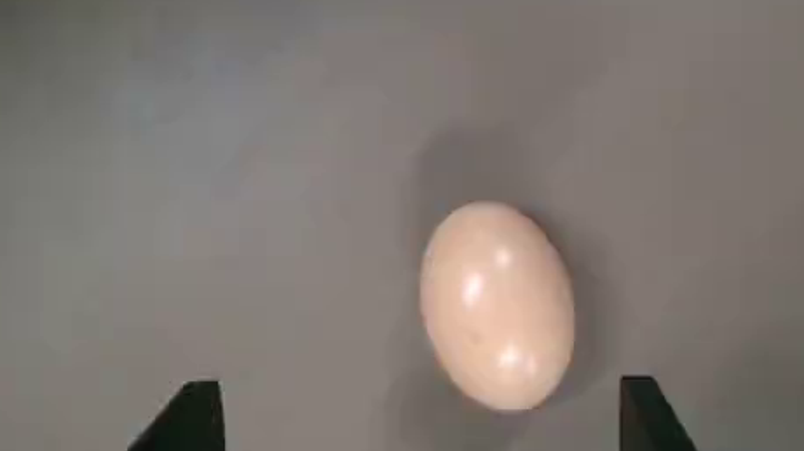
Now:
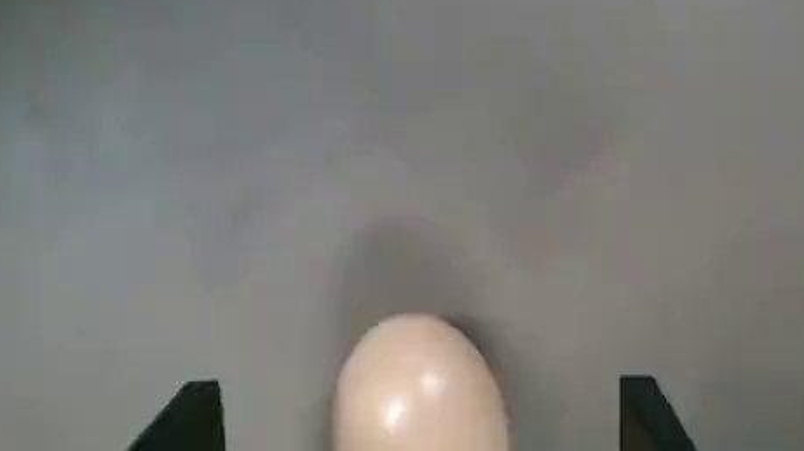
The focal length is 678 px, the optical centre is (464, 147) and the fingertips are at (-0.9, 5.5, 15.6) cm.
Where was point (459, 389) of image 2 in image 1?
[528, 260]
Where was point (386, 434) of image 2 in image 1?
[466, 297]
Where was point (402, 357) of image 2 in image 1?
[477, 233]
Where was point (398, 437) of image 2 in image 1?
[477, 300]
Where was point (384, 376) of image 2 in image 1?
[462, 249]
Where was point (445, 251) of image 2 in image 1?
[504, 148]
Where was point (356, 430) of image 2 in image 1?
[442, 291]
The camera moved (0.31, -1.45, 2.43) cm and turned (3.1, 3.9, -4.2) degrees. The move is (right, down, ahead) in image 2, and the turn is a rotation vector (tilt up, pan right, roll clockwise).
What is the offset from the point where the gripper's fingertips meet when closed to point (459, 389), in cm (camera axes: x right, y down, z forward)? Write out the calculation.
In image 1: (528, 260)
Lens distortion: small
Without the rotation = (528, 260) rotated by (-3.1, -3.9, 4.2) degrees = (472, 300)
Disparity in y = 300 − 389 = -89 px
Pixels from centre = 300 − 147 = 153 px
Depth = (focal length × move down − pixels from centre × move ahead) ÷ disparity = (678 × (-1.45) − 153 × 2.43) ÷ (-89) = (-983.1 − 371.79) ÷ (-89) = -1354.89 ÷ (-89) = 15.2 cm
Right of the camera = (x − centre x) × depth ÷ focal length = (459 − 464) × 15.2 ÷ 678 = -0.1 cm
Down from the camera = (y − centre y) × depth ÷ focal length = (389 − 147) × 15.2 ÷ 678 = 5.4 cm
From the fingertips = (right, down, depth) − fingertips = (-0.1, 5.4, 15.2) − (-0.9, 5.5, 15.6) = (0.8, -0.1, -0.4) cm
Between the fingers? yes
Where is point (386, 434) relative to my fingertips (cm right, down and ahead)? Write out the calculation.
In image 1: (466, 297)
Lens distortion: small
Without the rotation = (466, 297) rotated by (-3.1, -3.9, 4.2) degrees = (407, 334)
Disparity in y = 334 − 434 = -100 px
Pixels from centre = 334 − 147 = 187 px
Depth = (focal length × move down − pixels from centre × move ahead) ÷ disparity = (678 × (-1.45) − 187 × 2.43) ÷ (-100) = (-983.1 − 454.41) ÷ (-100) = -1437.51 ÷ (-100) = 14.4 cm
Right of the camera = (x − centre x) × depth ÷ focal length = (386 − 464) × 14.4 ÷ 678 = -1.7 cm
Down from the camera = (y − centre y) × depth ÷ focal length = (434 − 147) × 14.4 ÷ 678 = 6.1 cm
From the fingertips = (right, down, depth) − fingertips = (-1.7, 6.1, 14.4) − (-0.9, 5.5, 15.6) = (-0.8, 0.6, -1.2) cm
Between the fingers? yes
